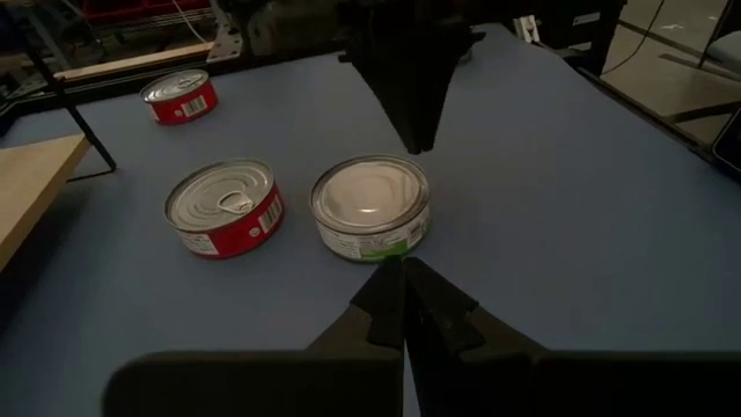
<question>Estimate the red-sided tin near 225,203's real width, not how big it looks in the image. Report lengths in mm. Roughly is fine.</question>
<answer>approx. 79 mm</answer>
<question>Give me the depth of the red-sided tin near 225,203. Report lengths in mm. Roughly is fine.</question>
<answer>approx. 291 mm</answer>
